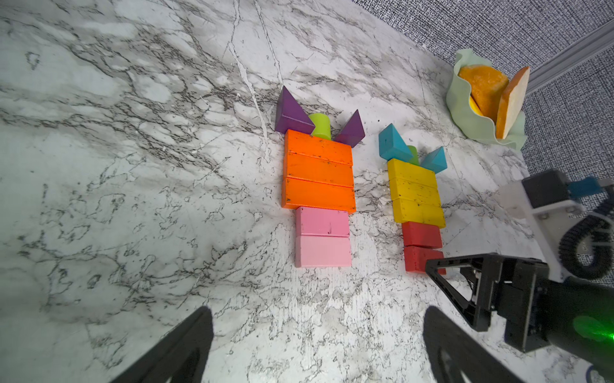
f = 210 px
In the real world, how wide is the red block located at (421,234)?
Roughly 0.031 metres.

Find the depth of the purple triangle located at (291,116).
Roughly 0.239 metres.

I'd like the distance from the camera to the red block located at (421,234).
Roughly 0.289 metres.

Any idea how far the purple triangle located at (291,116) is from the red block located at (421,234)?
Roughly 0.220 metres.

